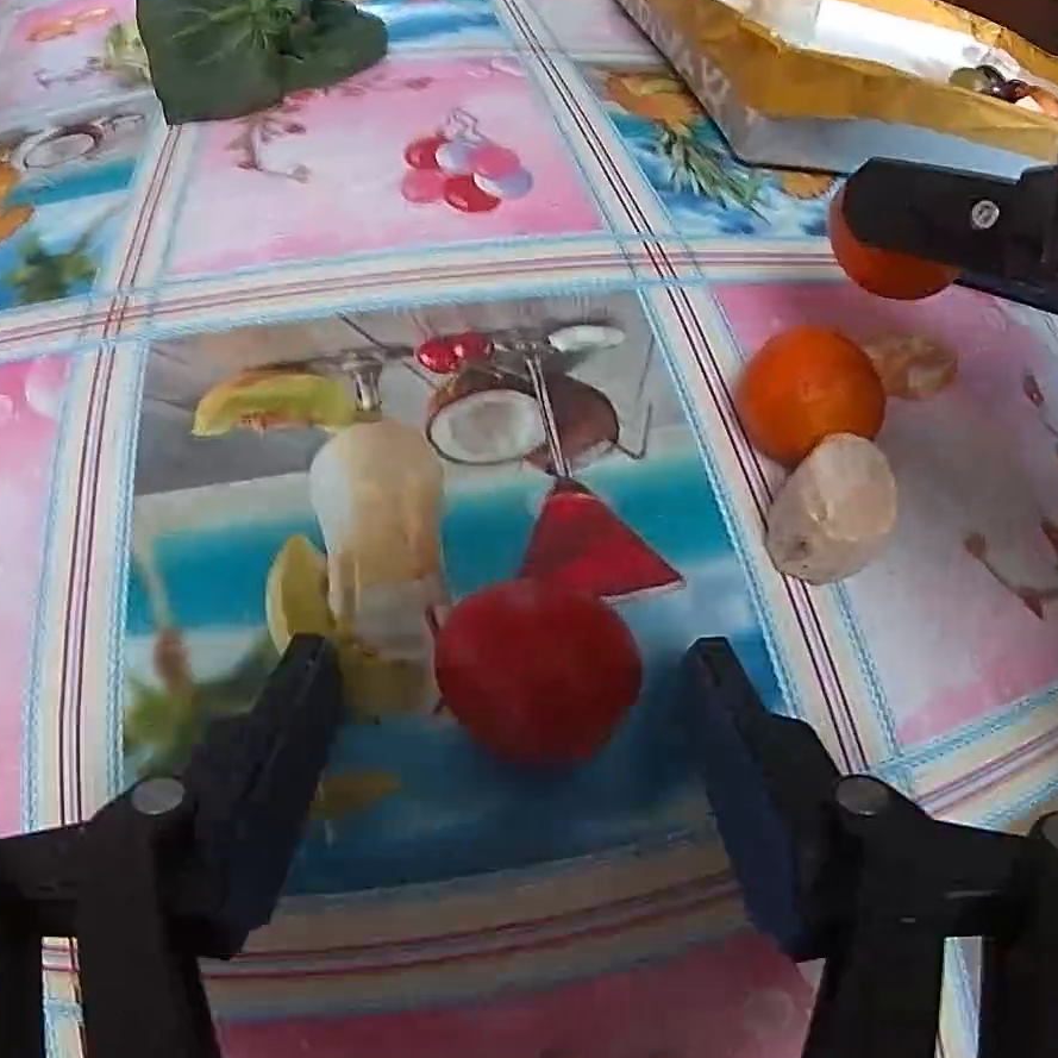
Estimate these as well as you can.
Q1. Which of the red tomato at [538, 670] and the small orange at [809, 386] is the camera farther from?
A1. The small orange

Q2. Find the true width of the red tomato at [538, 670]. Report lengths in centimeters. Don't use digits.
A2. Three centimetres

